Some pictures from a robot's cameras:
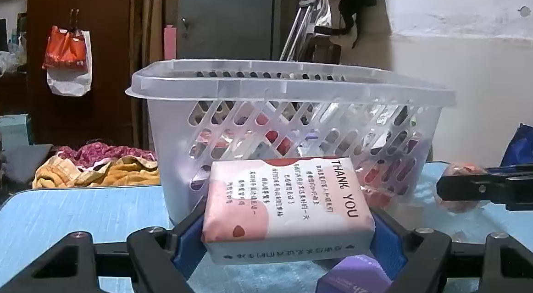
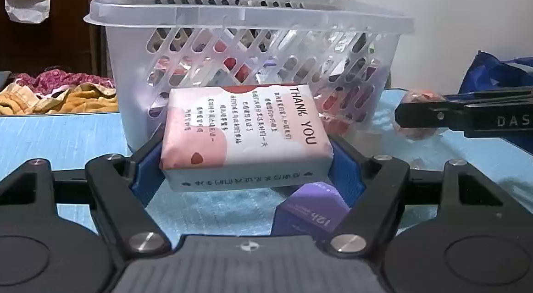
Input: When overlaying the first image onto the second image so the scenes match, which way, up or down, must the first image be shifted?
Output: up
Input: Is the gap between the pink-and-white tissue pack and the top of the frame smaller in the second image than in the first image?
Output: yes
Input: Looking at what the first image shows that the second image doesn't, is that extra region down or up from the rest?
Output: up
